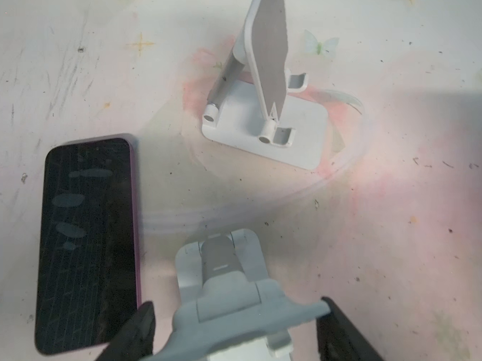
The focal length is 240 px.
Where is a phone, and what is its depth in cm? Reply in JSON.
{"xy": [89, 280], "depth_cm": 17.9}
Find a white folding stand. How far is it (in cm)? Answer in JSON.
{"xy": [246, 124], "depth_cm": 22.5}
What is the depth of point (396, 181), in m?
0.222
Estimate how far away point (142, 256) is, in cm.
19.2
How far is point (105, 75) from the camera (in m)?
0.246
